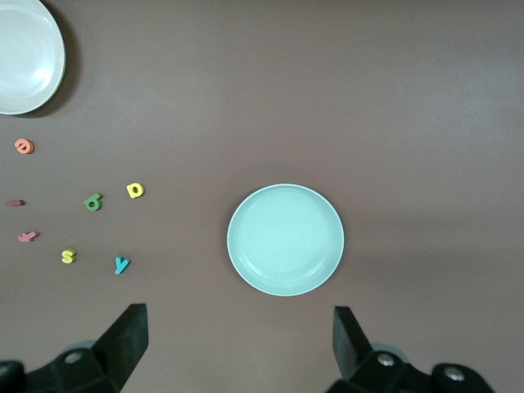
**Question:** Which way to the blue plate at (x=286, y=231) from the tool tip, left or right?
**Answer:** From the hand's current position, the blue plate at (x=286, y=231) is to the right.

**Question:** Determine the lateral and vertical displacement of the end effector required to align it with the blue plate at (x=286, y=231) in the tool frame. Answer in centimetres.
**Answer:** The sideways and vertical offset from the gripper's axis to the blue plate at (x=286, y=231) is 5.5 centimetres to the right and 4.5 centimetres down.

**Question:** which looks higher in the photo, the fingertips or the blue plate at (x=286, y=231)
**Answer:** In the photo, the blue plate at (x=286, y=231) appears higher than the fingertips.

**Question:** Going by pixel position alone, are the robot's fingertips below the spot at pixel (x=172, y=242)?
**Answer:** Yes.

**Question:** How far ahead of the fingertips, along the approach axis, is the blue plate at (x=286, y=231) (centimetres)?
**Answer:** The fingertips would draw level with the blue plate at (x=286, y=231) after a forward move of 39.2 centimetres.

